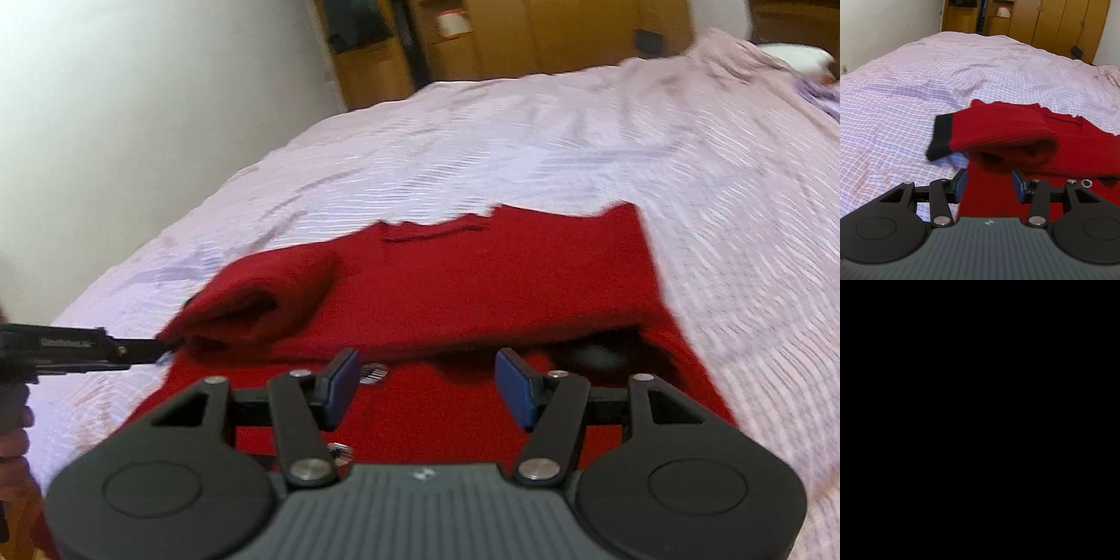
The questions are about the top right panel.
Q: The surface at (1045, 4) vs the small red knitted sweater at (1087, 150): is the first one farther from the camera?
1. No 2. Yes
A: 2.
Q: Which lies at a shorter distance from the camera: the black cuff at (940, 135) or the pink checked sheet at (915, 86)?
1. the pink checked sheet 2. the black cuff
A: 2.
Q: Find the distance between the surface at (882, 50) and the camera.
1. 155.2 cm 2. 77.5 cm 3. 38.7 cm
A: 1.
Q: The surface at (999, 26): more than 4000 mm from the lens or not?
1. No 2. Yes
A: 1.
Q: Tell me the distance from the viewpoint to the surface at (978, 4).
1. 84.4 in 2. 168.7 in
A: 1.
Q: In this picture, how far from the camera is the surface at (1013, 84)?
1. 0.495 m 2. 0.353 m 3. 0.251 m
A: 1.
